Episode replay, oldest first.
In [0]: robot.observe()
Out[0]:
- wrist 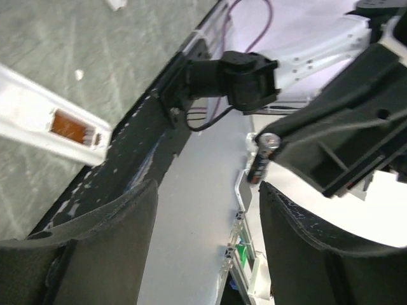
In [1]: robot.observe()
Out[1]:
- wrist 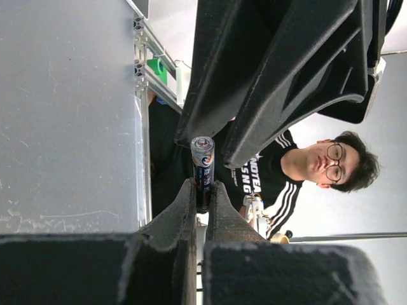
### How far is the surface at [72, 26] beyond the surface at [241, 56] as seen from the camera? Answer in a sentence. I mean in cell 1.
From the camera, the surface at [72, 26] is more distant than the surface at [241, 56] by 31.1 cm.

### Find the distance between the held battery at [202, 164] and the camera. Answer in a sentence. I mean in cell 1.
In camera coordinates, the held battery at [202, 164] has a depth of 11.5 cm.

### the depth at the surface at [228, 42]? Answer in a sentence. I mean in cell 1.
The distance between the lens and the surface at [228, 42] is 11.9 cm.

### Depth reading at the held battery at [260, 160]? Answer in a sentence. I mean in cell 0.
By my estimate, the held battery at [260, 160] is 15.0 cm from the camera.

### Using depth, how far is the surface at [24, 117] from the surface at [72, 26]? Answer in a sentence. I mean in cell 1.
A straight line from the surface at [24, 117] to the surface at [72, 26] would be 18.7 cm long.

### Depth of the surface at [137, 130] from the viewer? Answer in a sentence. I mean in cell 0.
From where the picture was taken, the surface at [137, 130] is about 37.0 cm away.

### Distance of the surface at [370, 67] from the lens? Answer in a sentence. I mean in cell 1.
The surface at [370, 67] has a depth from the camera of 16.1 cm.

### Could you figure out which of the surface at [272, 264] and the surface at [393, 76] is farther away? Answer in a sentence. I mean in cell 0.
Of the surface at [272, 264] and the surface at [393, 76], the more remote from the camera is the surface at [393, 76].

